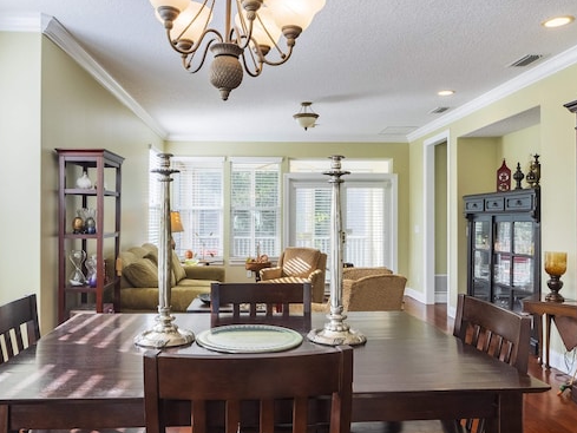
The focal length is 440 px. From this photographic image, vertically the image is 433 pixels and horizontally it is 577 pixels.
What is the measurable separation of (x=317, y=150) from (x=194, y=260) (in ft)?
8.71

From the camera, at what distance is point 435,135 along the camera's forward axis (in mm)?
6329

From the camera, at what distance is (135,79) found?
4068mm

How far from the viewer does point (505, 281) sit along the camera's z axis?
475cm

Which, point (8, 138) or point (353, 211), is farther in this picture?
point (353, 211)

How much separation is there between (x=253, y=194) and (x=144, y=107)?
2541 millimetres

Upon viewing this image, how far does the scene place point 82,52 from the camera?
330 centimetres

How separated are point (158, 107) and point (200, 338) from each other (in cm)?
422

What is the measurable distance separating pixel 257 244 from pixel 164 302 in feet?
18.9

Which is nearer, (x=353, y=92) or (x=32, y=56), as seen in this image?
(x=32, y=56)

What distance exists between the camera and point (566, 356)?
12.4ft

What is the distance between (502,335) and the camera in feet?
5.09

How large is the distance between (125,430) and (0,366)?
497 mm

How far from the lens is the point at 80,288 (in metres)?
2.99

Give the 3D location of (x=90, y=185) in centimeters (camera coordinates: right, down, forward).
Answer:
(-142, -22, 309)

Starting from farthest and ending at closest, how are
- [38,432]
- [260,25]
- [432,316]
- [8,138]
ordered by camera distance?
[432,316]
[8,138]
[260,25]
[38,432]

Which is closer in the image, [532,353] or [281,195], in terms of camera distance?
[532,353]

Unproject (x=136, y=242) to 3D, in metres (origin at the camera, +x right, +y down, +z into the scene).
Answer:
(-1.81, 0.31, 5.17)

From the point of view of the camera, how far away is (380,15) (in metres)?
2.86

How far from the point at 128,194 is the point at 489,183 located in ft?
14.3

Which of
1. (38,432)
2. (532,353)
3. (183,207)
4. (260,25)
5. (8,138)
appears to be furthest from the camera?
(183,207)

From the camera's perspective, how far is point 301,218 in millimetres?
7355

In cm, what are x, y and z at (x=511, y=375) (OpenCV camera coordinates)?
(64, 46, 135)
